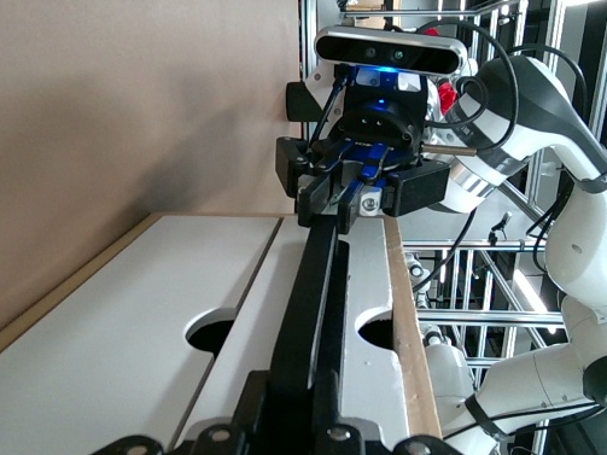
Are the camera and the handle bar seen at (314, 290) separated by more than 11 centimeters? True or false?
true
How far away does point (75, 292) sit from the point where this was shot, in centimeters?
27.9
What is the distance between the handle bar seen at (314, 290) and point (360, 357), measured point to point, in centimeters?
3.9
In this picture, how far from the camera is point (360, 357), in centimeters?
20.8
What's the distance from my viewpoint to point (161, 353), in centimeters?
22.3
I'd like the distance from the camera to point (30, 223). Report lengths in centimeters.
26.1
